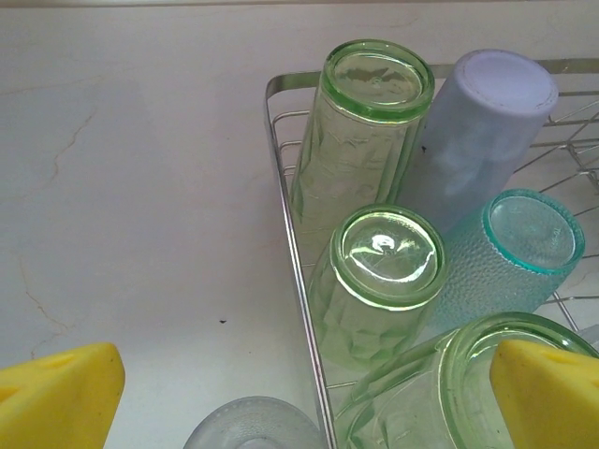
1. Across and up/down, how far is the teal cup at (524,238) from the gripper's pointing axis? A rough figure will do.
right: 12 cm; down: 2 cm
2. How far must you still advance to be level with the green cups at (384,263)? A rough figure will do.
9 cm
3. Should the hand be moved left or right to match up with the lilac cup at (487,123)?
right
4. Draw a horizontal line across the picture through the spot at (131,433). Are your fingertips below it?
no
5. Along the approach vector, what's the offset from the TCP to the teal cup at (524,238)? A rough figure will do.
10 cm
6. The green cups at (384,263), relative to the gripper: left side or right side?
right
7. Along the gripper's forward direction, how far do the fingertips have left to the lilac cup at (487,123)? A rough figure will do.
14 cm
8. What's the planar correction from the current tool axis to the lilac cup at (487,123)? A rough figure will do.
right: 10 cm; up: 3 cm
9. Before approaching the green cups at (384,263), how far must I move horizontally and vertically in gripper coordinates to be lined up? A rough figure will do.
right: 4 cm; down: 3 cm
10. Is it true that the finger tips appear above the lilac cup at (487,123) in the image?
no
